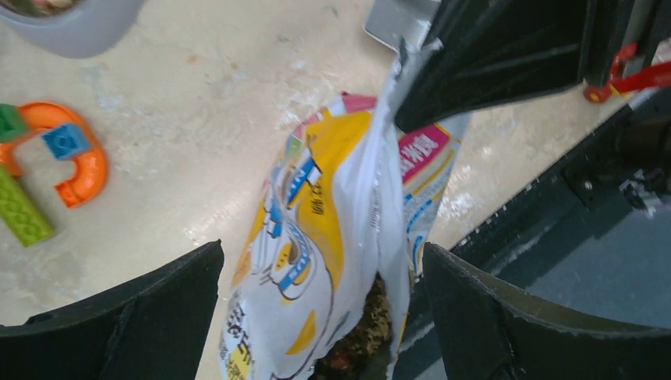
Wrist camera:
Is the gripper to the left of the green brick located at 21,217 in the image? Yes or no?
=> no
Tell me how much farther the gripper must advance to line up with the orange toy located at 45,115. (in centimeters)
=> 25
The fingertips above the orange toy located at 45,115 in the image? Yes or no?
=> no
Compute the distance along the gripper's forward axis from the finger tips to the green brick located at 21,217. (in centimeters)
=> 16
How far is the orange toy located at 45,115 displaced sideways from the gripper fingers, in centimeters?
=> left by 33
